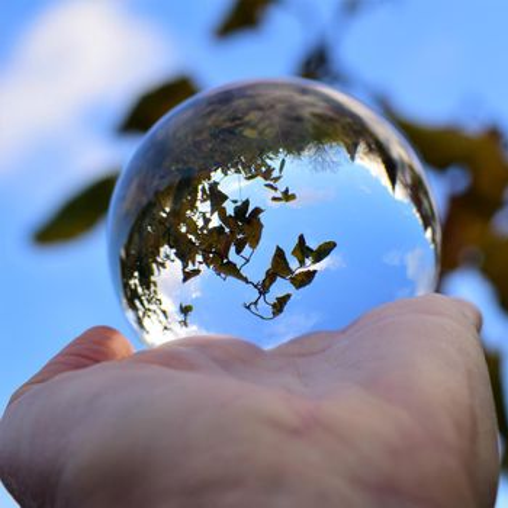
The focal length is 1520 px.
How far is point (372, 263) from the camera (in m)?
0.41
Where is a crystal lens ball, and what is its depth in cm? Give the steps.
Location: (269, 216)
Endpoints: (109, 240), (428, 193)
Size in pixels = √((428 - 109)² + (240 - 193)²) = 322 px
Actual size ≈ 8.8 cm
Distance = focal length × actual size / size in pixels = 1520 × 8.8 / 322 = 41.5 cm
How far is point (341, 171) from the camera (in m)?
0.41
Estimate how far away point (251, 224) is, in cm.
39.7
